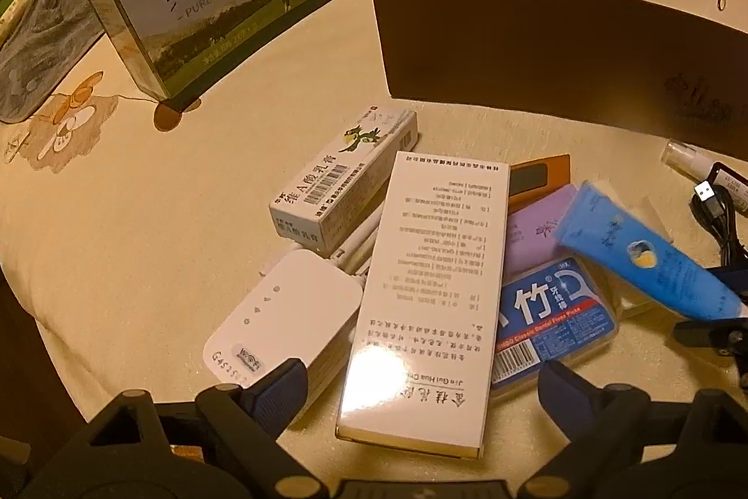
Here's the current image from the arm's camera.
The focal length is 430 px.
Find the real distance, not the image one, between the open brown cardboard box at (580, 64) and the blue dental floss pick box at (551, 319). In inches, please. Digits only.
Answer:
7.4
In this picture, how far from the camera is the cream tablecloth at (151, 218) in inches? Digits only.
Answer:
12.0
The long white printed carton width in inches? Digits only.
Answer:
2.3
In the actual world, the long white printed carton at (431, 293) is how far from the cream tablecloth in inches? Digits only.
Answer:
10.5
